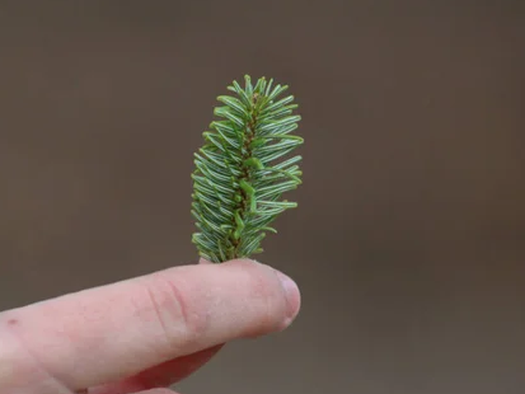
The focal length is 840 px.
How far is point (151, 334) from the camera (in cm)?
18.8
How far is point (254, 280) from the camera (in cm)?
19.7
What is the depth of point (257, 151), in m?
0.20
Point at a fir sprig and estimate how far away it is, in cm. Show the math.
Pixel: (244, 170)
Endpoints: (220, 261), (268, 80)
Span in the image = √((268 − 220)² + (261 − 80)²) = 187 px
Actual span ≈ 4.5 cm
Depth = focal length × actual span ÷ span in the image = 840 × 4.5 ÷ 187 = 20.2 cm
